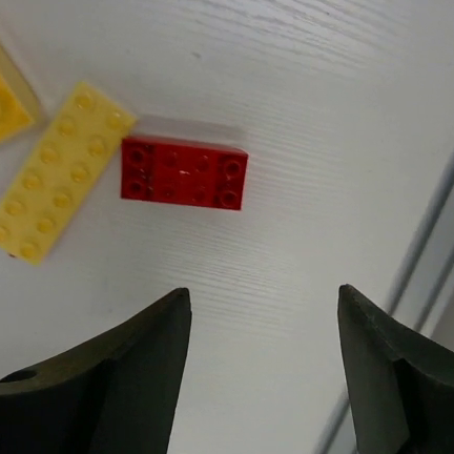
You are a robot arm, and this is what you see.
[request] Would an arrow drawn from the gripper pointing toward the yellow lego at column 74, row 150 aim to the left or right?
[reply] left
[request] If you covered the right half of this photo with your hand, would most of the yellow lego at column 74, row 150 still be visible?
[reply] yes
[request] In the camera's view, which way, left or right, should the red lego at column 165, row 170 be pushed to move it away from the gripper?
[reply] left
